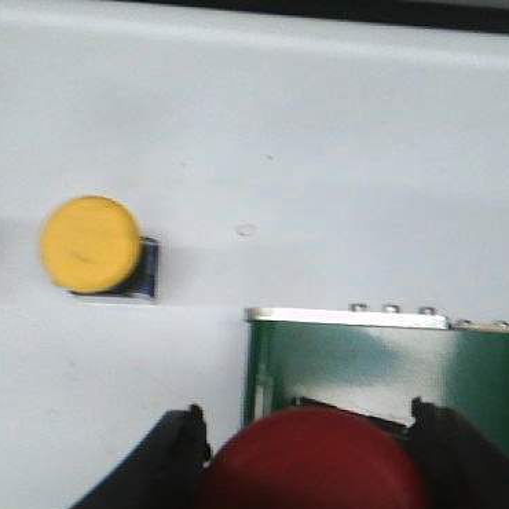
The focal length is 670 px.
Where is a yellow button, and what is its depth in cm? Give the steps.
Position in the image: (91, 241)
Edge pixels: (42, 260), (136, 229)
Apparent span = √((136 - 42)² + (260 - 229)²) = 99 px
Actual span ≈ 3.7 cm
Depth = focal length × actual span / apparent span = 670 × 3.7 / 99 = 25.0 cm
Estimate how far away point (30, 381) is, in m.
0.32
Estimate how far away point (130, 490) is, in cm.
9.1
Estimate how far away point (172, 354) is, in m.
0.33
